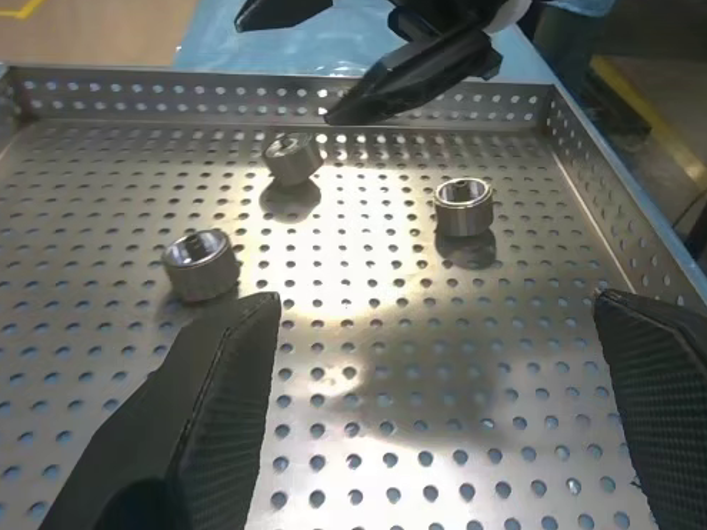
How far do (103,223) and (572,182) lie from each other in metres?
0.304

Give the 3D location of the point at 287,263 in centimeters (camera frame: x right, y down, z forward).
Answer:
(-3.6, -0.1, 31.5)

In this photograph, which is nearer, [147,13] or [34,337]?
[34,337]

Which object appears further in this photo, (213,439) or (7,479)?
(7,479)

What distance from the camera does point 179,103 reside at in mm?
413

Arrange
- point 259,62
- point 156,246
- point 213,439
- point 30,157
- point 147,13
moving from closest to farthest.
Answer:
point 213,439
point 156,246
point 30,157
point 259,62
point 147,13

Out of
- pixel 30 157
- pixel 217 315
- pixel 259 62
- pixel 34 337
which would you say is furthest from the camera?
pixel 259 62

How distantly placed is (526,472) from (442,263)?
128mm

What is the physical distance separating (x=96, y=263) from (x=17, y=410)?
9.2 cm

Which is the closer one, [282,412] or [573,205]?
[282,412]

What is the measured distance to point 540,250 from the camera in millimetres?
331

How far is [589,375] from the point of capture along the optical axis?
0.261 m

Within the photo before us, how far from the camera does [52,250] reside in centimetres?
31.6

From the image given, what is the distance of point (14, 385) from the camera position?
0.250 metres

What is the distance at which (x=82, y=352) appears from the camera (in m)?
0.263

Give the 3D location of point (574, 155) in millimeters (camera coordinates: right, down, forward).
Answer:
(155, -77, 381)

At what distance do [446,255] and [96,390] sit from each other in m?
0.193

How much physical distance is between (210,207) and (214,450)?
11.45 inches

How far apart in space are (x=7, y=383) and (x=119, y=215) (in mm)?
123

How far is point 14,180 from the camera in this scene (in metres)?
0.359

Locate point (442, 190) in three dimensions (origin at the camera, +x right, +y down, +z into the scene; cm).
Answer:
(5.4, -4.5, 33.6)

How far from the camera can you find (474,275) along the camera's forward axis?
0.312 meters

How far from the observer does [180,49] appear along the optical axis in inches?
20.15
